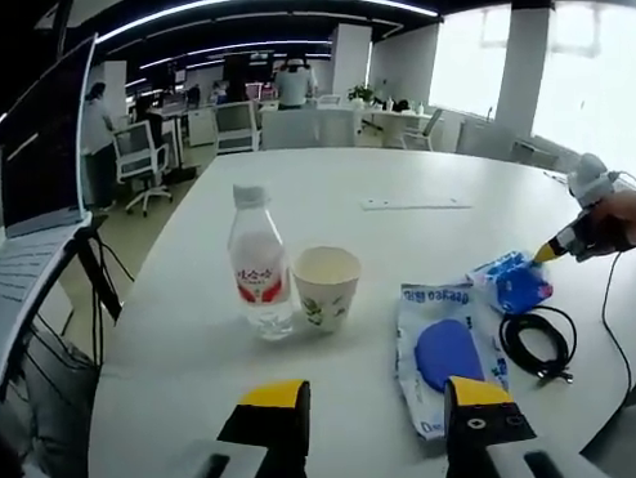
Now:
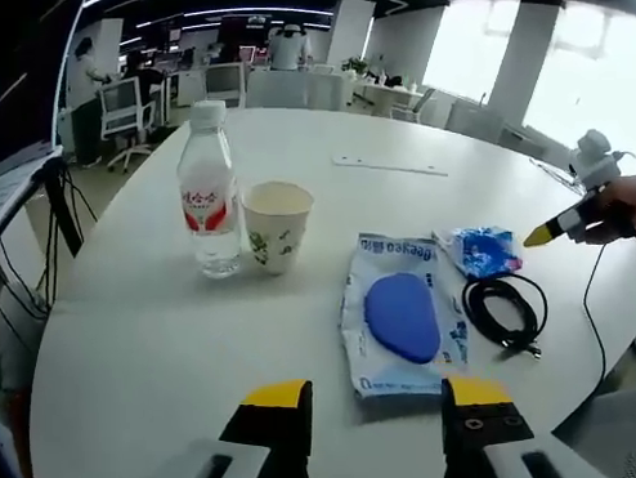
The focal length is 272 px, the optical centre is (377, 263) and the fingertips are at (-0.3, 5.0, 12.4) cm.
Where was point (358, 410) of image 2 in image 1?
[420, 450]
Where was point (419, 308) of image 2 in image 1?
[462, 351]
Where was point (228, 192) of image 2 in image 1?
[281, 266]
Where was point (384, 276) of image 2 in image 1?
[429, 325]
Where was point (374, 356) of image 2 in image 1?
[429, 400]
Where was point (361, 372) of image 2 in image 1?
[420, 418]
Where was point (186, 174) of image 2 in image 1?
[236, 249]
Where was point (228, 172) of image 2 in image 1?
[280, 247]
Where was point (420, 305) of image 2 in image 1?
[463, 348]
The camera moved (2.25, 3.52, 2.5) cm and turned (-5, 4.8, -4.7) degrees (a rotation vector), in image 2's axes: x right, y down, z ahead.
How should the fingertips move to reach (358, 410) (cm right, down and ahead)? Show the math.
In image 1: (420, 450)
Lens distortion: too large to triangulate
Depth ≈ 19.1 cm
Right of the camera ≈ -1.5 cm
Down from the camera ≈ 11.5 cm
Offset = (right, down, depth) - fingertips = (-1.5, 11.5, 19.1) - (-0.3, 5.0, 12.4) = (-1.2, 6.5, 6.7) cm
If I closed now, would that point be between the fingertips? no
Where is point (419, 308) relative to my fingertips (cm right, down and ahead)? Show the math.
In image 1: (462, 351)
Lens distortion: too large to triangulate
Depth ≈ 27.7 cm
Right of the camera = (x - centre x) * depth / focal length = (419 - 377) * 27.7 / 272 = 4.3 cm
Down from the camera = (y - centre y) * depth / focal length = (308 - 263) * 27.7 / 272 = 4.6 cm
Offset = (right, down, depth) - fingertips = (4.3, 4.6, 27.7) - (-0.3, 5.0, 12.4) = (4.6, -0.4, 15.3) cm
If I closed now, would that point be between the fingertips? no
